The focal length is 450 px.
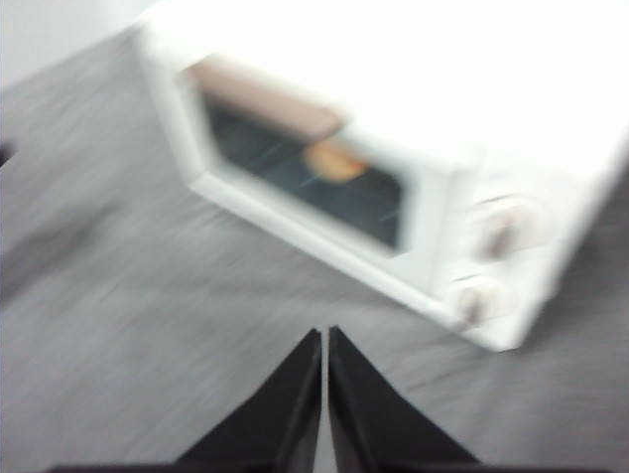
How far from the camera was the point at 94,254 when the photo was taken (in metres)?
0.481

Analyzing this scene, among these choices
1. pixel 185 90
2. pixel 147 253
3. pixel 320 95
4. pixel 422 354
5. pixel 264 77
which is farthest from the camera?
pixel 147 253

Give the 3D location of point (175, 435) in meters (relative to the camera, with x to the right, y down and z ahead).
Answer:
(-0.107, 0.153, 0.349)

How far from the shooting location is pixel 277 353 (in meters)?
0.385

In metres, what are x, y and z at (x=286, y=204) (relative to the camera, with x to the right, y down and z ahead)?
(-0.027, -0.031, 0.434)

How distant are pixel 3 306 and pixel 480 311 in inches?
17.50

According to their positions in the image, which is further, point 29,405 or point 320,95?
point 29,405

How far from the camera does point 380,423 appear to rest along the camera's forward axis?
0.076m

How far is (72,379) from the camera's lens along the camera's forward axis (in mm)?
389

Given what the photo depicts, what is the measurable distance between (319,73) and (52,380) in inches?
13.35

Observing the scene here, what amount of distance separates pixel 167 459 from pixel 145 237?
9.29 inches

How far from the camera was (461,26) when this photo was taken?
0.299 meters

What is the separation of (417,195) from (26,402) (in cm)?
36.0

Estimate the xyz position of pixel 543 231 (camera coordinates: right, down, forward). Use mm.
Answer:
(124, -3, 242)

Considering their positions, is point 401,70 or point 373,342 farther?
point 373,342

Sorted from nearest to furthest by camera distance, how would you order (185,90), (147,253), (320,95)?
(320,95) < (185,90) < (147,253)

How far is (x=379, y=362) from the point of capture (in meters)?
0.371

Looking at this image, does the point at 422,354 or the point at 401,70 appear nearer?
the point at 401,70

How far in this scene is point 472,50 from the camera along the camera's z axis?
0.278 metres

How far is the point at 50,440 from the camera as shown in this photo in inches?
14.00

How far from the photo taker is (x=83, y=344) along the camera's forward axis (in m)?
0.411

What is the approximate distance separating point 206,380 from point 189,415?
3.0 cm
